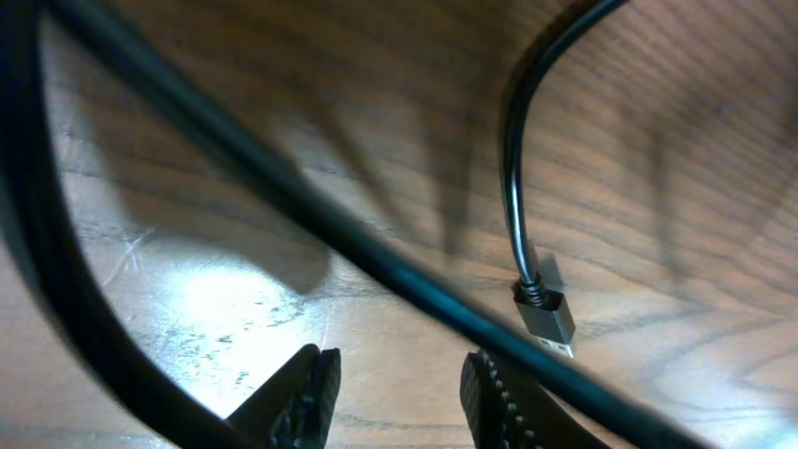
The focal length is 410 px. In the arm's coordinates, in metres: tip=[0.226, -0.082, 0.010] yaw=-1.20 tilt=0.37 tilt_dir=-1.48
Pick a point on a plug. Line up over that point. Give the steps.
Plug: pixel (541, 303)
Going straight down, the gripper lands at: (371, 305)
Offset right in the picture ≈ 0.051 m
Offset up in the picture ≈ -0.007 m
Picture right, in the arm's axes = (cos(yaw), sin(yaw)) = (cos(-1.20), sin(-1.20)) = (0.362, -0.932)
Picture up, in the arm's axes = (-sin(yaw), cos(yaw)) = (0.932, 0.362)
Move = offset right × picture right + offset up × picture up = 0.051 × (0.362, -0.932) + (-0.007) × (0.932, 0.362) = (0.012, -0.050) m
Target = tip + move = (0.226, -0.082) + (0.012, -0.050) = (0.238, -0.132) m
Length of the move = √(0.012² + (-0.050)²) = 0.051 m
Lined up to begin with (within 0.02 m)? 0.051 ≥ 0.02, so no
